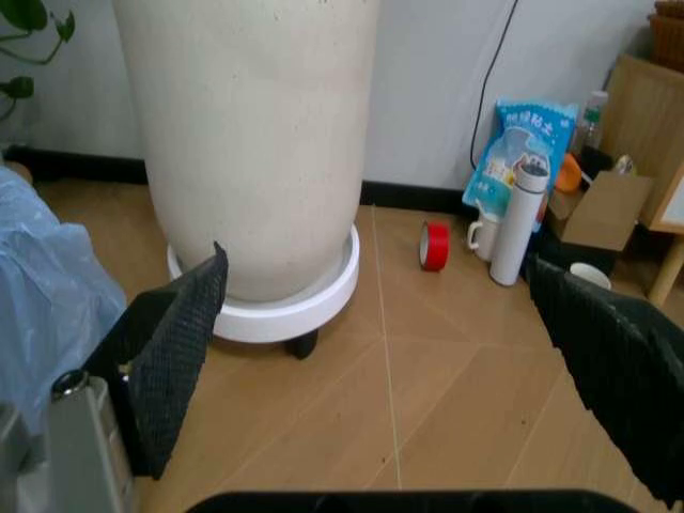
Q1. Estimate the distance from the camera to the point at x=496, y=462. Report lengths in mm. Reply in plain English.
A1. About 556 millimeters from the camera.

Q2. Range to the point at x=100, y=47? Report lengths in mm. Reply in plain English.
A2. It's 921 millimeters away.

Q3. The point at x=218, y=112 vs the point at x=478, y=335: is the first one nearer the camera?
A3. yes

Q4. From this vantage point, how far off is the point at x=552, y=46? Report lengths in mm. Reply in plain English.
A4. Close to 894 millimeters.

